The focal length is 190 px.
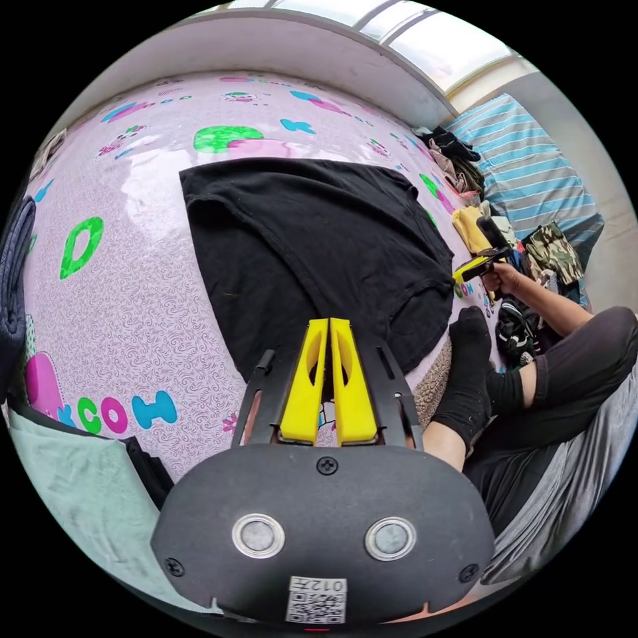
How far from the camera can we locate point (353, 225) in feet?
0.81

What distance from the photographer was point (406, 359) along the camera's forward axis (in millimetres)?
241

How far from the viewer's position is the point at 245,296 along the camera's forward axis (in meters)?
0.17

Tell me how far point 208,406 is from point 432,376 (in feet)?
0.93

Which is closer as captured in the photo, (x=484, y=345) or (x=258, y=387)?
(x=258, y=387)

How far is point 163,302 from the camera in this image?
0.14 m

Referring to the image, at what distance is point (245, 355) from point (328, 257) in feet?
0.48

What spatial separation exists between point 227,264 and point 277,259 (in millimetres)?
53

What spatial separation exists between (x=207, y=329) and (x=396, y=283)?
0.821 feet

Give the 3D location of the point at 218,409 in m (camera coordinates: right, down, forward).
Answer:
(-0.090, 0.077, 0.142)

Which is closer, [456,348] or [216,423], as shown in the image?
[216,423]

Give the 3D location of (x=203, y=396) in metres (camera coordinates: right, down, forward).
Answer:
(-0.103, 0.065, 0.139)

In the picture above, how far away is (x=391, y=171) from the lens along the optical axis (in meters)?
0.34

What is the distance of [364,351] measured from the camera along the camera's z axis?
9.4cm

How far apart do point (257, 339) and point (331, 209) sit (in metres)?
0.20

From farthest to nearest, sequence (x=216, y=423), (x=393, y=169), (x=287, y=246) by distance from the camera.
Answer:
(x=393, y=169) > (x=287, y=246) > (x=216, y=423)

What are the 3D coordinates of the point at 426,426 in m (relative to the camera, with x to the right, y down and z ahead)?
(0.163, 0.158, 0.229)

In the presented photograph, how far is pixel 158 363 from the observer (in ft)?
0.41

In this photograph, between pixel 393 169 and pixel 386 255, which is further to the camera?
pixel 393 169

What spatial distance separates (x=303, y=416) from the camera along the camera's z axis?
66mm

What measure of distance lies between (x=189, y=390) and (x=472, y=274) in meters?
0.50

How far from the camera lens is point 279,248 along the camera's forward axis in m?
0.19

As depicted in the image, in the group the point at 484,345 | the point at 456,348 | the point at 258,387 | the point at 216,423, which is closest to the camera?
the point at 258,387
